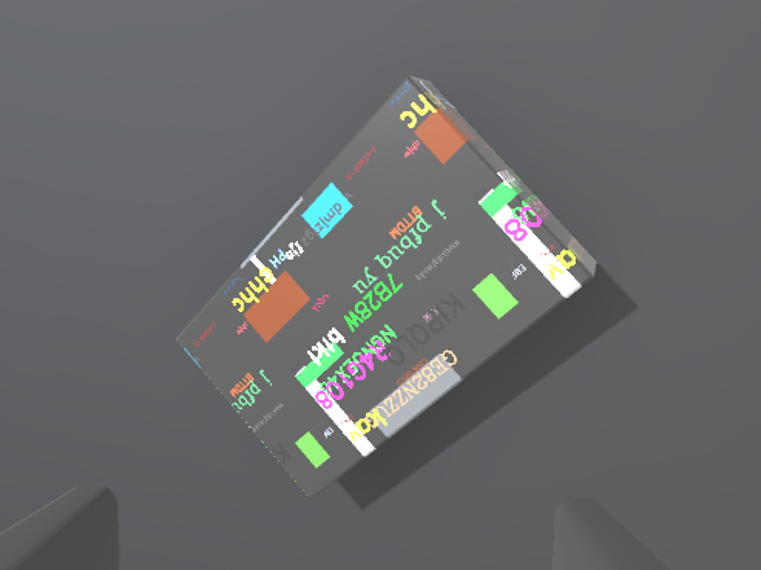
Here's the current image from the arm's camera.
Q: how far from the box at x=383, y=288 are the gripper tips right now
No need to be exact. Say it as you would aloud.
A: nine centimetres
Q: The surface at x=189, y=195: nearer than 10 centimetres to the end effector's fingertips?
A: no
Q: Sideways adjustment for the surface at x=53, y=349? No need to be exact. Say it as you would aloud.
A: left fourteen centimetres
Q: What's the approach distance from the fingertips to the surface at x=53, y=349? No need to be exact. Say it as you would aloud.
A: seventeen centimetres
